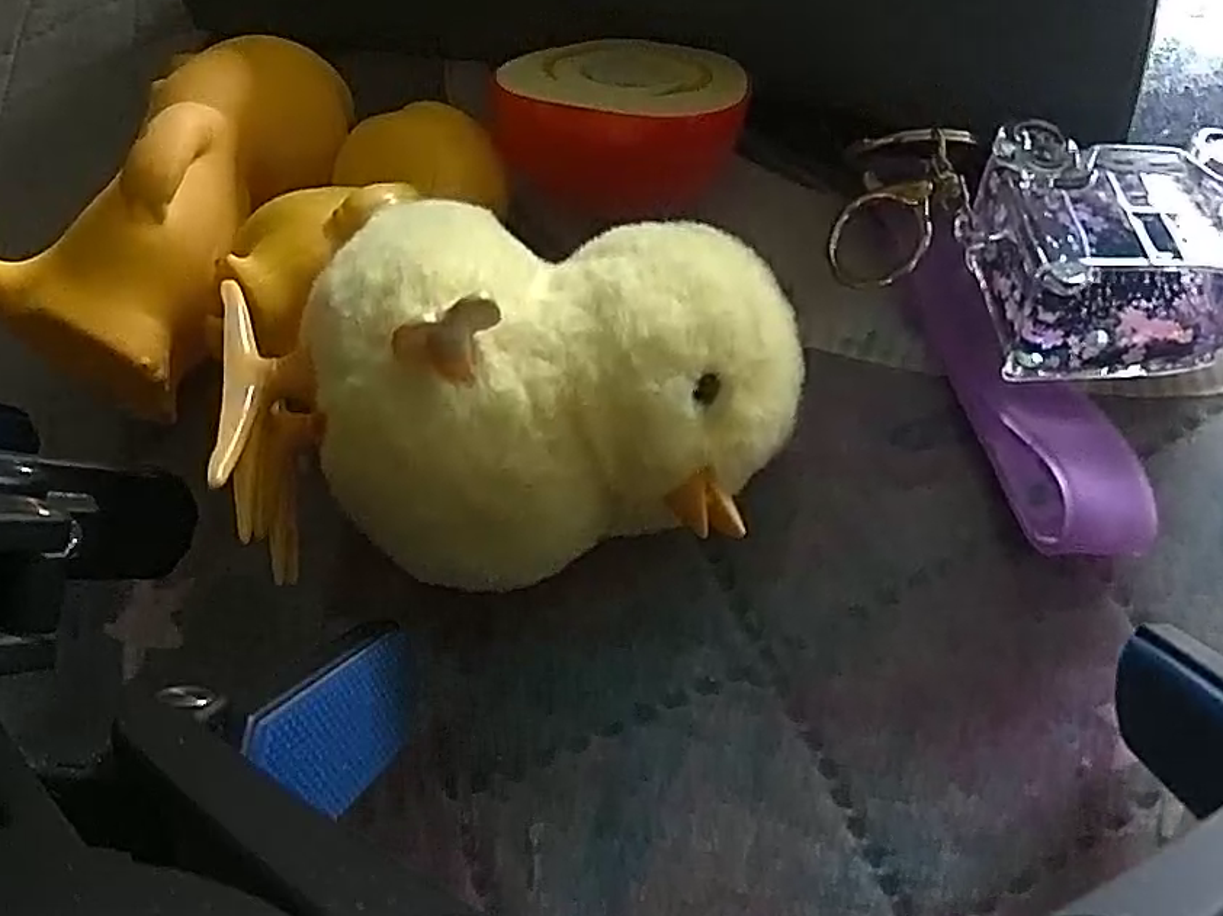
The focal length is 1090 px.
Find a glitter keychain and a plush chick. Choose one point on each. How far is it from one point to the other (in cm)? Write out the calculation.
Glitter keychain: at (1116, 251), depth ≈ 17.7 cm
Plush chick: at (551, 397), depth ≈ 14.3 cm
Gap across the image ≈ 9.1 cm
Depth gap = 17.7 − 14.3 = 3.4 cm
Total distance = √(gap across the image² + depth gap²) = √(9.1² + 3.4²) = 9.7 cm
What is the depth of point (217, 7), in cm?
28.3
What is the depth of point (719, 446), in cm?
15.6
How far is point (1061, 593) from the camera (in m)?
0.17
